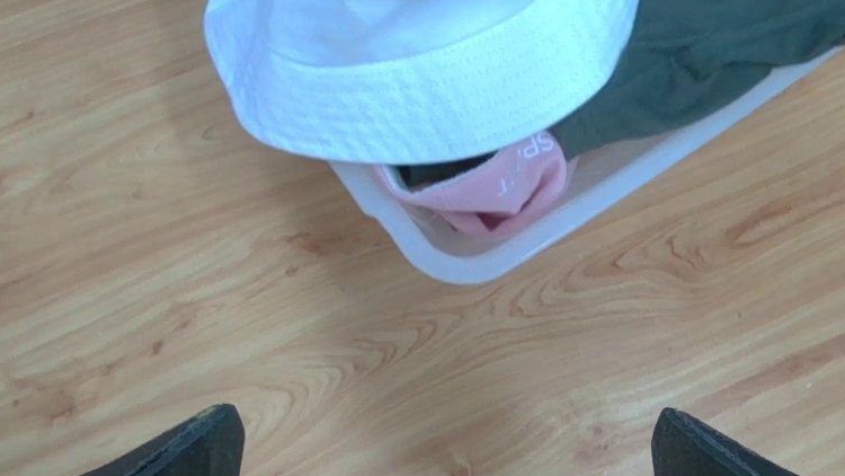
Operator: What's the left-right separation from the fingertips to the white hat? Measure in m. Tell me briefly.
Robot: Approximately 0.02 metres left.
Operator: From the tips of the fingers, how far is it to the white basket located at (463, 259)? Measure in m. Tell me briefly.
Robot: About 0.23 metres straight-line.
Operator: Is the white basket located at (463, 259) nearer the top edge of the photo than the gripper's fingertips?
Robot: Yes.
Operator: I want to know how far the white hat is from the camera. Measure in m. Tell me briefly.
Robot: The white hat sits about 0.32 metres away.
